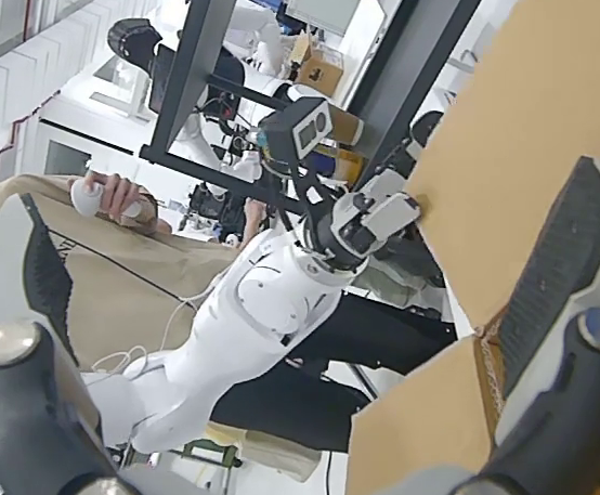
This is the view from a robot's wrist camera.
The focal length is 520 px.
1. camera to point (x=491, y=405) distance pls
Around 27.9 cm.
2. Which one's further back, point (x=439, y=34) or point (x=252, y=317)?
Point (x=439, y=34).
3. Give me the range from the camera to point (x=37, y=132).
Around 511.3 cm.
4. What is the distance between the camera and point (x=483, y=295)?
Around 31.0 cm.
5. Checking: how far is point (x=279, y=305) from my camera right now?
Around 53.8 cm.
6. Checking: how far is point (x=62, y=403) from my camera right now?
Around 7.8 cm.
